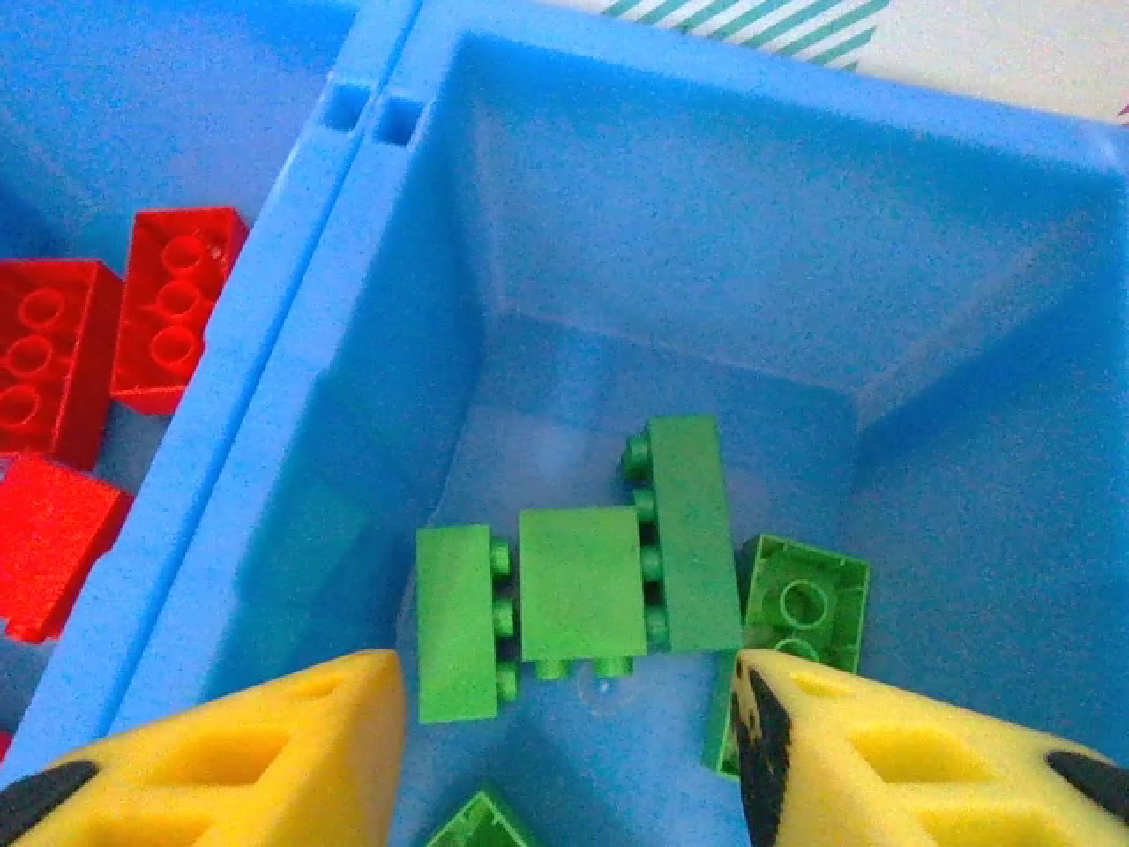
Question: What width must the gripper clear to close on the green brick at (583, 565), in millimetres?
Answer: 31 millimetres

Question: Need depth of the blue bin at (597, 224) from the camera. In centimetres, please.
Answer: 19 centimetres

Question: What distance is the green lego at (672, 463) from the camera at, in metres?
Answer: 0.19 metres

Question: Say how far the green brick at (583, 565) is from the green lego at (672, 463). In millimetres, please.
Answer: 39 millimetres

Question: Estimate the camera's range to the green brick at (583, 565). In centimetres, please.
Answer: 18 centimetres

